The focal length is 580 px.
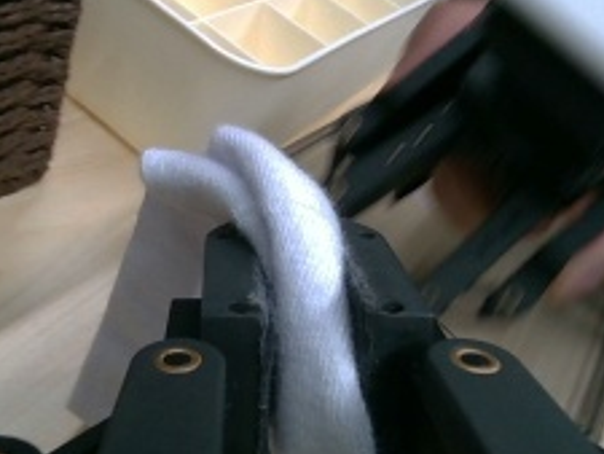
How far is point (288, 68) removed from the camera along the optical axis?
9.03 inches

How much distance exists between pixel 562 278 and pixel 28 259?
7.15 inches

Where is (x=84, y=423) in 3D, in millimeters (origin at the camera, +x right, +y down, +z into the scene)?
(-71, 64, 183)

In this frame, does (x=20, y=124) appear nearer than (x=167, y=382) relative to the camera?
No

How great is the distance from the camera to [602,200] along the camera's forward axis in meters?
0.175

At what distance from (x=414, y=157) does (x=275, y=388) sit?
0.125 metres

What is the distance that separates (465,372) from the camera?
7.2 centimetres

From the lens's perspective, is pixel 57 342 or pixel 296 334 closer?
pixel 296 334

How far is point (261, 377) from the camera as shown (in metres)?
0.082

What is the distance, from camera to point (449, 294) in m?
0.173

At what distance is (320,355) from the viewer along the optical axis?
0.273 feet

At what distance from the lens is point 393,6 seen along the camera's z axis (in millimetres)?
432

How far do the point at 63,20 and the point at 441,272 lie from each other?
0.144m

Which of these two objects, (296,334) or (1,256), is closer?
(296,334)

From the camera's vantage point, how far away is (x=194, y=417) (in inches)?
2.39

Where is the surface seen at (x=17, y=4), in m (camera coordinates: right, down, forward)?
(-0.083, -0.066, 0.163)

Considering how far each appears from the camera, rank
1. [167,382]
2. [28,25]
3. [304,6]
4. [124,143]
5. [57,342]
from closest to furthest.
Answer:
[167,382] < [28,25] < [57,342] < [124,143] < [304,6]

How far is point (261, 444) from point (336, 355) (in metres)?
0.017

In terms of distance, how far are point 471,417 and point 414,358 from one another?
0.017m

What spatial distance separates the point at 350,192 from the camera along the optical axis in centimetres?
19.2

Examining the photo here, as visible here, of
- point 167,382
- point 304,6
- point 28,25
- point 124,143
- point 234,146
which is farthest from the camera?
point 304,6

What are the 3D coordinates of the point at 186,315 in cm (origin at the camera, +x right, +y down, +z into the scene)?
(-1.8, 1.4, 8.8)

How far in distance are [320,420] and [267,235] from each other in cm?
3.1
